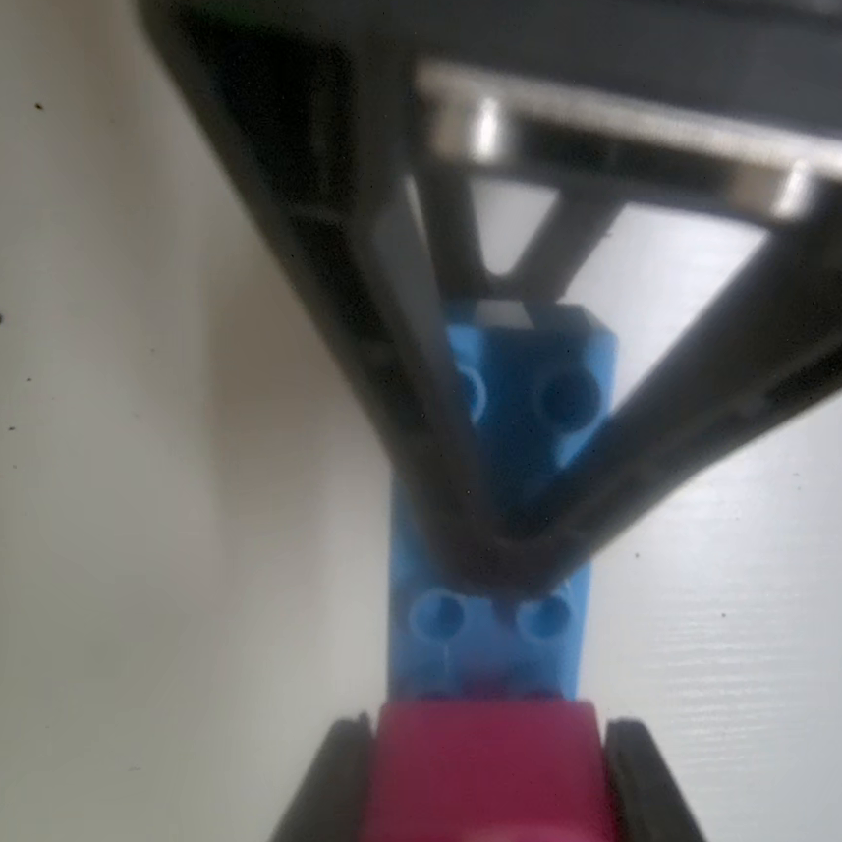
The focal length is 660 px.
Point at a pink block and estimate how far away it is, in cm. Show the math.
Pixel: (488, 830)
Opposite edges: (361, 838), (614, 838)
Apparent size = 614 − 361 = 253 px
Real size ≈ 2.9 cm
Distance = focal length × real size / apparent size = 660 × 2.9 / 253 = 7.6 cm
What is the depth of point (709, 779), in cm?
21.6
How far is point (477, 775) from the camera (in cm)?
7.9
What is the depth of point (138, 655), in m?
0.179
